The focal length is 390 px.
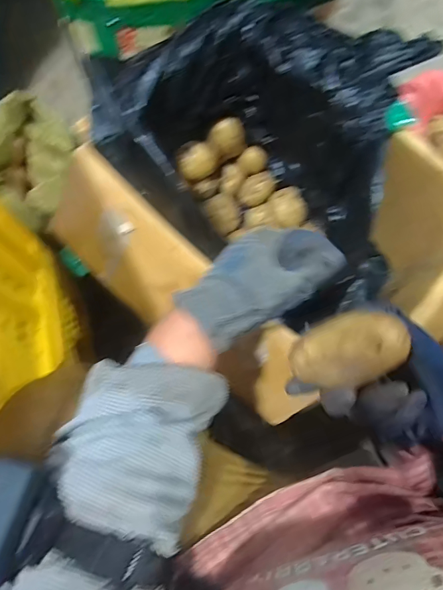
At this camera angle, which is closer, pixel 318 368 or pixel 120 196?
pixel 318 368

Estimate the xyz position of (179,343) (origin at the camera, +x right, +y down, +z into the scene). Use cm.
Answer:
(-2.9, 3.3, 27.1)

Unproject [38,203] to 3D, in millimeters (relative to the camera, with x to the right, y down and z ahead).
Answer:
(-317, -159, 681)

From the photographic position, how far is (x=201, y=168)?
71.6 cm

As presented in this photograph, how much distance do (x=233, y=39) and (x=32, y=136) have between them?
0.451 meters

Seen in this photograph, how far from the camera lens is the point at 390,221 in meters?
0.645

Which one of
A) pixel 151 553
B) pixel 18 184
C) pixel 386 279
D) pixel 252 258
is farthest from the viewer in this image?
pixel 18 184

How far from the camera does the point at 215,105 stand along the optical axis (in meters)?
0.676

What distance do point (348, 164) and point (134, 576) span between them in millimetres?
537

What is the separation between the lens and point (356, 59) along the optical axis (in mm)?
523

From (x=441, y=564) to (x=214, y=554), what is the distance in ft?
0.554

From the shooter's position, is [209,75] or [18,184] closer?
[209,75]

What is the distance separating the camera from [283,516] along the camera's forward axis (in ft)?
1.045

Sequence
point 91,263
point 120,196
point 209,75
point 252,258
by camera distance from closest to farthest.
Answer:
1. point 252,258
2. point 120,196
3. point 91,263
4. point 209,75

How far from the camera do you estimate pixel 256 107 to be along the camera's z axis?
2.196 feet

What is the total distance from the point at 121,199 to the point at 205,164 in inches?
10.89

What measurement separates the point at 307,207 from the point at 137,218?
0.413 m

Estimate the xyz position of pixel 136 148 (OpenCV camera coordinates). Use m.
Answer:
(-0.107, -0.184, 0.494)

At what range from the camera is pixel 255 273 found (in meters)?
0.293

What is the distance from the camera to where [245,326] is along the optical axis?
0.292m

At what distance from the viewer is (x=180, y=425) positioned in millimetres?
256

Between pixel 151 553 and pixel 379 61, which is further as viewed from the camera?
pixel 379 61

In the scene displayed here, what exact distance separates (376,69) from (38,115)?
656 millimetres
